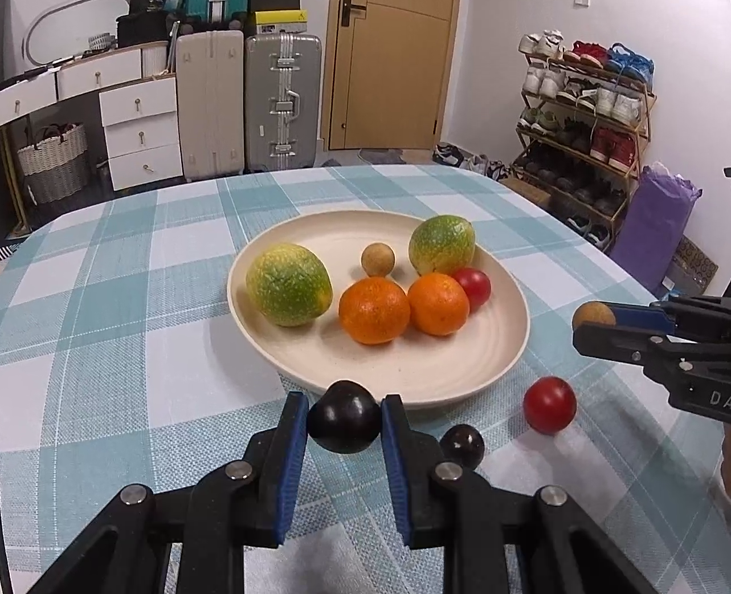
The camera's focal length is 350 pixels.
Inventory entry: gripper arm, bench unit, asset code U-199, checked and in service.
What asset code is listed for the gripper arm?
U-199
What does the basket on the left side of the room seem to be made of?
It seems to be made of woven wicker or a similar material.
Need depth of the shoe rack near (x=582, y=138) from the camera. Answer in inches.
63.1 in from the camera.
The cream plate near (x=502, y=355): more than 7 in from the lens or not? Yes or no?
Yes
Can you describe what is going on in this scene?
A black gripper with blue pads is holding a dark round object over a table with a checkered cloth, and another gripper at the right holds a small brown ball. A plate of round, fruit-like items sits on the table. Suitcases, a door and a rack of shoes are in the background.
